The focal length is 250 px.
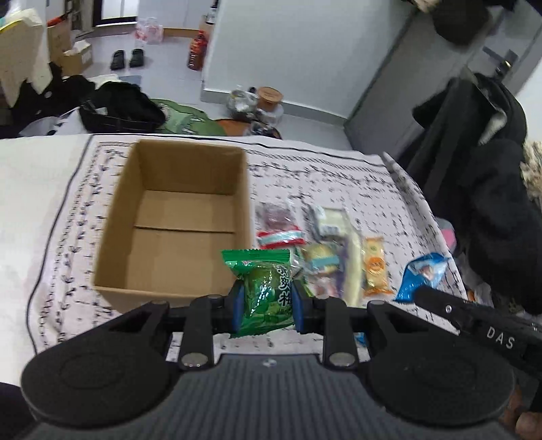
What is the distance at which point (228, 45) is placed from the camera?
1.02m

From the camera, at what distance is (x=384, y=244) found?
0.41 metres

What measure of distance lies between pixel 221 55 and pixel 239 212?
1.15 metres

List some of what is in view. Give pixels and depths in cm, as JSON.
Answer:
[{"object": "orange packet", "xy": [374, 266], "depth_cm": 36.5}, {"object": "green snack packet", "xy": [266, 291], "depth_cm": 13.7}, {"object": "long pale packet", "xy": [352, 264], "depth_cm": 34.0}, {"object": "cardboard box", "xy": [119, 237], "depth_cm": 25.0}, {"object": "red-banded packet", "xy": [279, 227], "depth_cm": 37.4}]

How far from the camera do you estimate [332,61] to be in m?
1.13

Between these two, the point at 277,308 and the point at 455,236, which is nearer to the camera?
the point at 277,308

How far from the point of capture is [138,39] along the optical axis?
5.091ft

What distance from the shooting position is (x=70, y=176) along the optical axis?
320 mm

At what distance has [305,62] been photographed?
1135mm

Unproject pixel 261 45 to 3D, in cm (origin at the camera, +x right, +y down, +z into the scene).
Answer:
(-4.3, -91.3, 103.3)

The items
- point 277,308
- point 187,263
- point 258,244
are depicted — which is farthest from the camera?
point 258,244

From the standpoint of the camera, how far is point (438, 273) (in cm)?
17.4

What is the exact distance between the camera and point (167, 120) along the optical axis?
108.0cm

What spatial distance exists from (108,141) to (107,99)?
24.18 inches

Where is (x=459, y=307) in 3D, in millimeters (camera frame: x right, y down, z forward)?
(131, 56, 130)

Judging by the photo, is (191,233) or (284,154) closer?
(191,233)

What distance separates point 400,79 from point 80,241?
1428mm

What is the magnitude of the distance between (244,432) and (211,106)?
4.650ft
